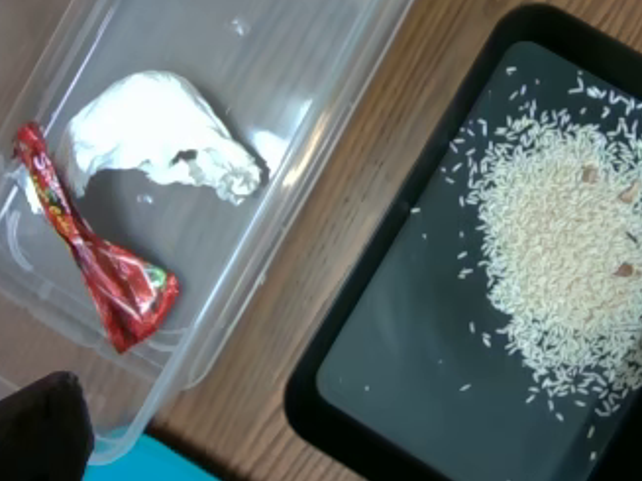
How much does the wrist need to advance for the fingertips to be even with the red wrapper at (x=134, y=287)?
0.241m.
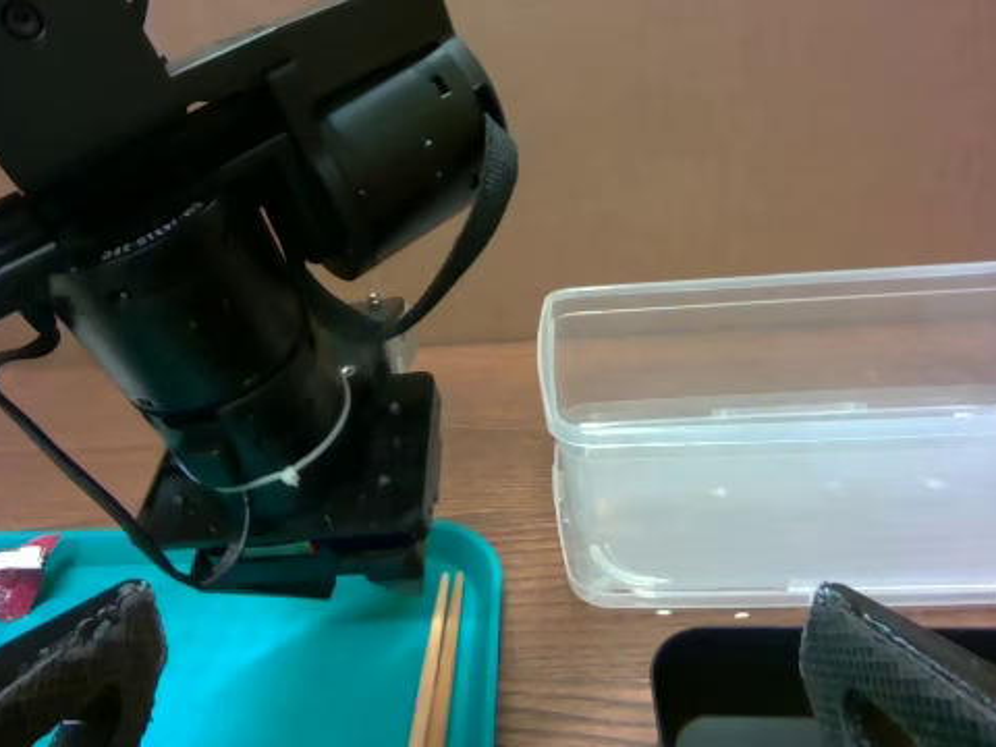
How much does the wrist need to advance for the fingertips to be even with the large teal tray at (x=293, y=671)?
0.157m.
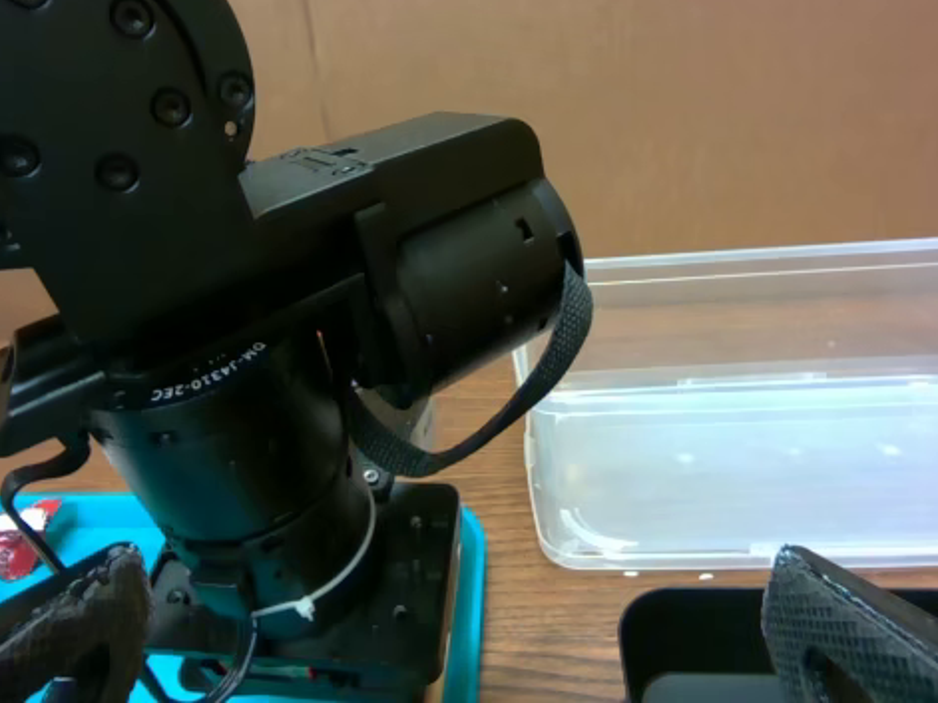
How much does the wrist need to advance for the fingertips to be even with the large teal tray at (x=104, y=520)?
0.243m.
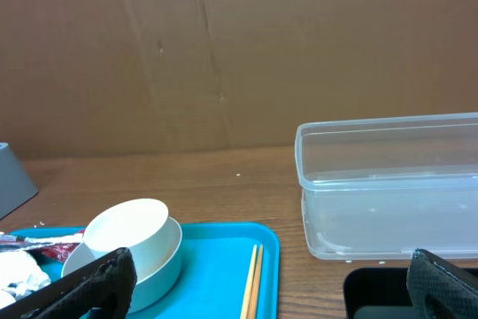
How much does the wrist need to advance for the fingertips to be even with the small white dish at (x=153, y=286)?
0.132m.
